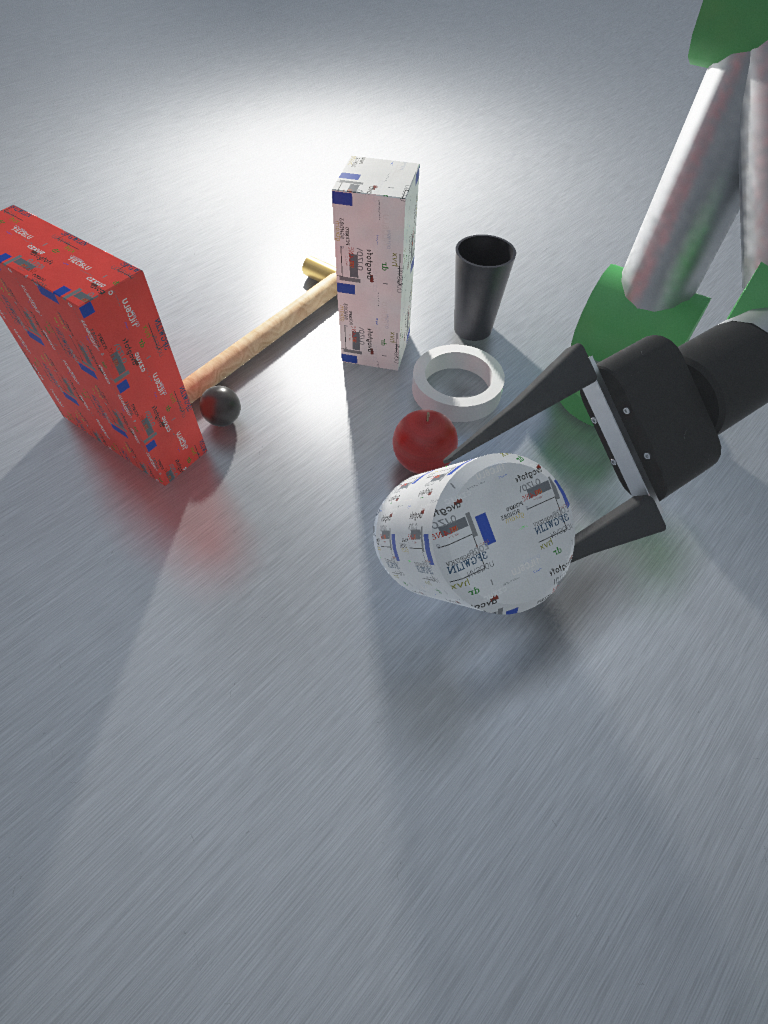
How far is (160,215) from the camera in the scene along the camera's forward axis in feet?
2.874

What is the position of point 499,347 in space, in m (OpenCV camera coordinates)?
(0.143, -0.203, 0.705)

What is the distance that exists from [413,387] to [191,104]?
0.913m

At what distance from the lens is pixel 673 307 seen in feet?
1.738

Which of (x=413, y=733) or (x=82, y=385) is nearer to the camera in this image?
(x=413, y=733)

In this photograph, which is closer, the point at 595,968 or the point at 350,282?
the point at 595,968

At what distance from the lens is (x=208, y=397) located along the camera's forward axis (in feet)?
1.933

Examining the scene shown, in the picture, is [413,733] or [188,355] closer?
[413,733]

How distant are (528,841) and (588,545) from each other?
0.211m

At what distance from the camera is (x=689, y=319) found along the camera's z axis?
20.62 inches

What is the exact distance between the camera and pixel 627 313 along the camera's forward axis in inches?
21.36

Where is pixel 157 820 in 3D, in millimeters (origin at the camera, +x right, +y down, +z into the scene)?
(-159, 217, 401)

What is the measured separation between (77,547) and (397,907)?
402 mm

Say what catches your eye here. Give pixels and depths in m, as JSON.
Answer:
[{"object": "box", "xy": [96, 344], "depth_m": 0.430}]

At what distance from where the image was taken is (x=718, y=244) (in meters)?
0.497

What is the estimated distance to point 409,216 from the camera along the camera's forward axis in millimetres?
553

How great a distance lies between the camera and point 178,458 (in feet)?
1.863

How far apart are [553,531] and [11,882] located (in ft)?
1.374
